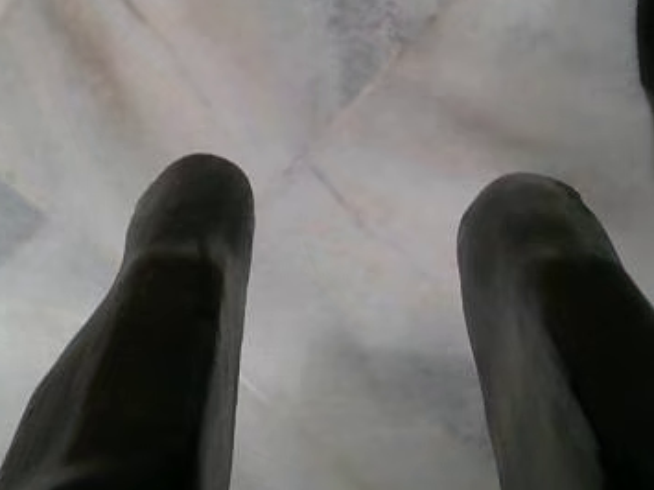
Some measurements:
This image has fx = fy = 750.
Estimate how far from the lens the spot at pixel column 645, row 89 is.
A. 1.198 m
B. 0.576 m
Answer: B
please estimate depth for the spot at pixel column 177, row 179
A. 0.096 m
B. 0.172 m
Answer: A
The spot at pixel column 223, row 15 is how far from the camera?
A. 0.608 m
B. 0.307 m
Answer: A
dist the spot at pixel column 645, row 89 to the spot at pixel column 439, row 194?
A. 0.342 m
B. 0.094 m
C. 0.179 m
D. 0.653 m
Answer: C
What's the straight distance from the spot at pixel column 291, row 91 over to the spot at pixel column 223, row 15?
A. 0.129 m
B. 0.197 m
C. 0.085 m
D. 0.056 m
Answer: C
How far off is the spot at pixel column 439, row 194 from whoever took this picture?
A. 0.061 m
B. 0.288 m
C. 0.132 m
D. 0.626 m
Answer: D
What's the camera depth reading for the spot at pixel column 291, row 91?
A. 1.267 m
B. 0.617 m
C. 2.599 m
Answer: B
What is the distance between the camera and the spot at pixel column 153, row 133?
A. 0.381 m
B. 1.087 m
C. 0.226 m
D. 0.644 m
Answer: D
